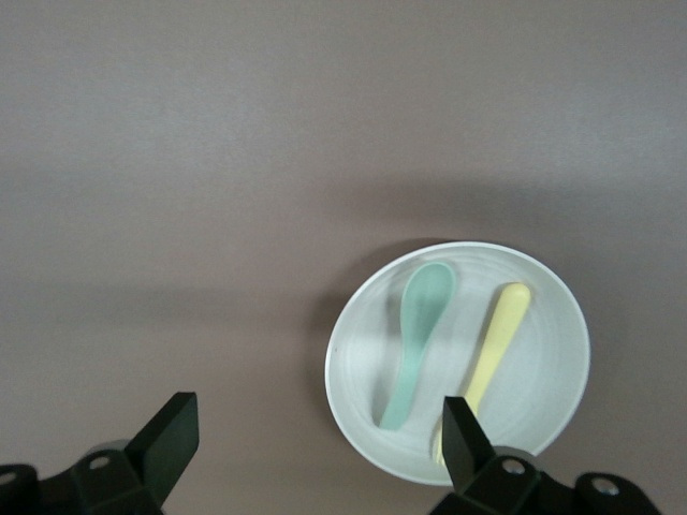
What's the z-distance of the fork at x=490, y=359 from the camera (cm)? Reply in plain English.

From the viewpoint of this photo, the fork at x=490, y=359 is 32.6 centimetres away.

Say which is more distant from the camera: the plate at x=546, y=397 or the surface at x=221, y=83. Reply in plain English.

Between the plate at x=546, y=397 and the surface at x=221, y=83, the greater distance from the camera belongs to the plate at x=546, y=397.

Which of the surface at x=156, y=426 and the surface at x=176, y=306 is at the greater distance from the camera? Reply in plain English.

Given the surface at x=156, y=426 and the surface at x=176, y=306, the farther one from the lens is the surface at x=176, y=306.

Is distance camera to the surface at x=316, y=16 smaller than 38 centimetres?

yep

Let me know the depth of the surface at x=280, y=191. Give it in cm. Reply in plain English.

In this image, the depth of the surface at x=280, y=191 is roughly 30.0 centimetres.

